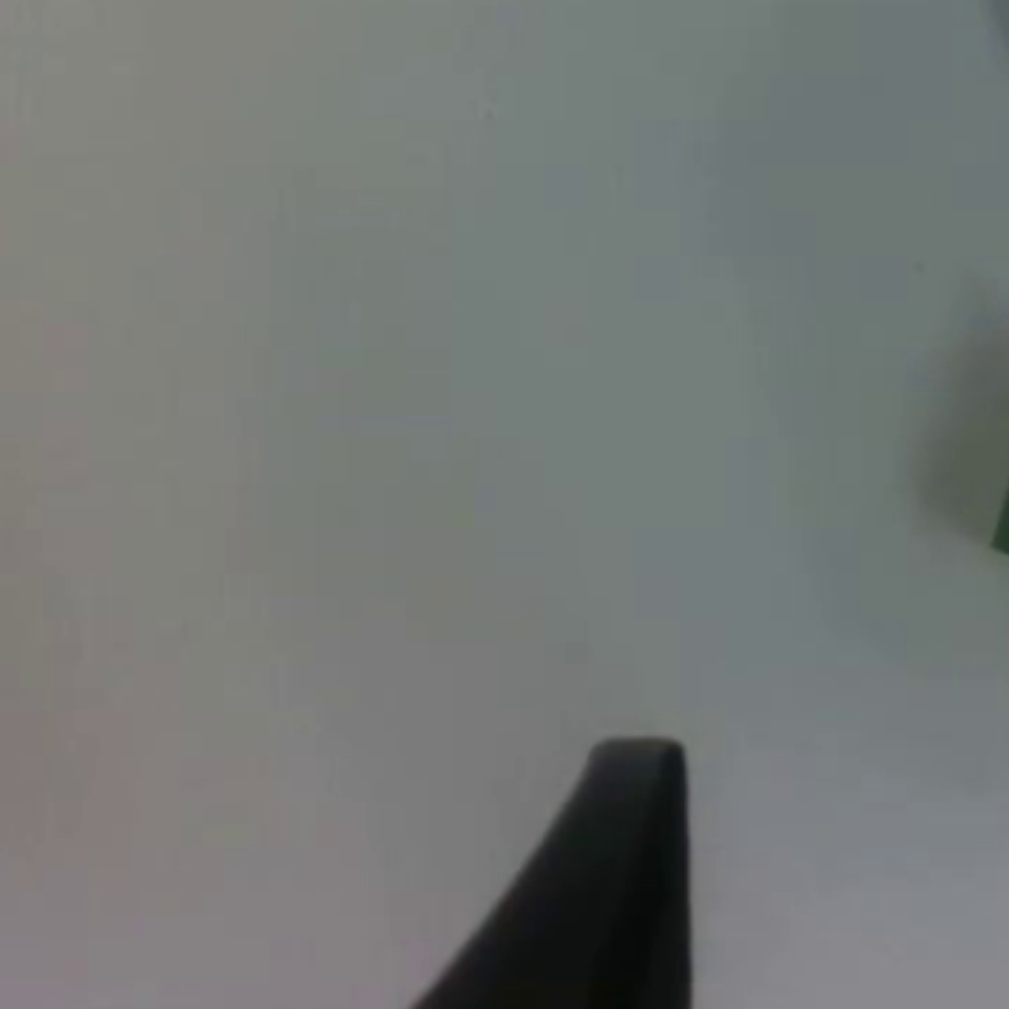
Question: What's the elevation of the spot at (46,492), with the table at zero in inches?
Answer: 0.0 inches

